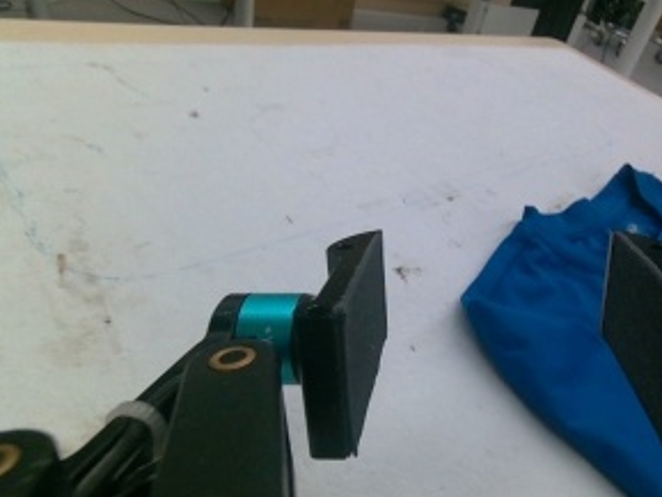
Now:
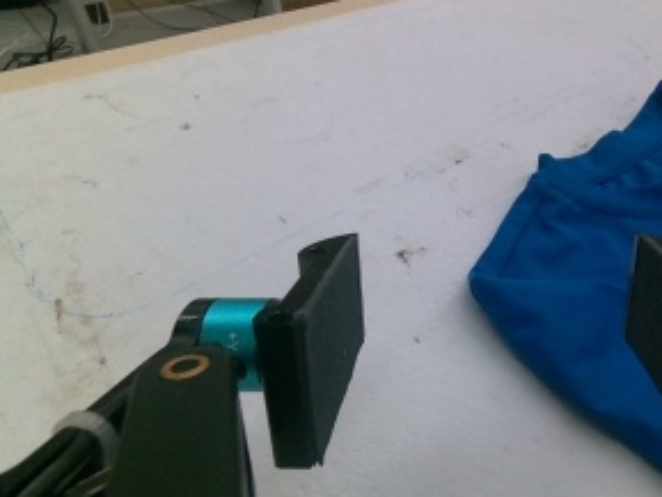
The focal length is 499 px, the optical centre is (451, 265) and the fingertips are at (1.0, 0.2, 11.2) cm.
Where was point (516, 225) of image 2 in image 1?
[502, 263]
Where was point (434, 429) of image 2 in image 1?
[426, 427]
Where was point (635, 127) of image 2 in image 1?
[600, 198]
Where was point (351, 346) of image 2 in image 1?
[377, 342]
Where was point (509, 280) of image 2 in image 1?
[501, 307]
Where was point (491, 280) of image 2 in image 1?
[486, 304]
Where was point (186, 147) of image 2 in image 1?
[195, 134]
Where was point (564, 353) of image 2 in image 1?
[545, 375]
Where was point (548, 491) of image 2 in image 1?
[523, 492]
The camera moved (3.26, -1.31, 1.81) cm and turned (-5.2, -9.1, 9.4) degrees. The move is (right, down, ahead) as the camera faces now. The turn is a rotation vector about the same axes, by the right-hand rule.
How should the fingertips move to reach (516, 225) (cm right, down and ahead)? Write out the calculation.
In image 1: (502, 263)
Lens distortion: small
Without the rotation = (502, 263) rotated by (5.2, 9.1, -9.4) degrees = (579, 202)
Disparity in x = 579 - 516 = 63 px
Pixels from centre = 579 - 451 = 128 px
Depth = (focal length * move right - pixels from centre * move ahead) / disparity = (499 * 3.26 - 128 * 1.81) / 63 = (1626.74 - 231.68) / 63 = 1395.06 / 63 = 22.1 cm
Right of the camera = (x - centre x) * depth / focal length = (516 - 451) * 22.1 / 499 = 2.9 cm
Down from the camera = (y - centre y) * depth / focal length = (225 - 265) * 22.1 / 499 = -1.8 cm
From the fingertips = (right, down, depth) - fingertips = (2.9, -1.8, 22.1) - (1.0, 0.2, 11.2) = (1.9, -2.0, 10.9) cm
Between the fingers? no
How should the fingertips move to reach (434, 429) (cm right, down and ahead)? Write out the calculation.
In image 1: (426, 427)
Lens distortion: small
Without the rotation = (426, 427) rotated by (5.2, 9.1, -9.4) degrees = (528, 375)
Disparity in x = 528 - 434 = 94 px
Pixels from centre = 528 - 451 = 77 px
Depth = (focal length * move right - pixels from centre * move ahead) / disparity = (499 * 3.26 - 77 * 1.81) / 94 = (1626.74 - 139.37) / 94 = 1487.37 / 94 = 15.8 cm
Right of the camera = (x - centre x) * depth / focal length = (434 - 451) * 15.8 / 499 = -0.5 cm
Down from the camera = (y - centre y) * depth / focal length = (429 - 265) * 15.8 / 499 = 5.2 cm
From the fingertips = (right, down, depth) - fingertips = (-0.5, 5.2, 15.8) - (1.0, 0.2, 11.2) = (-1.5, 5.0, 4.6) cm
Between the fingers? no
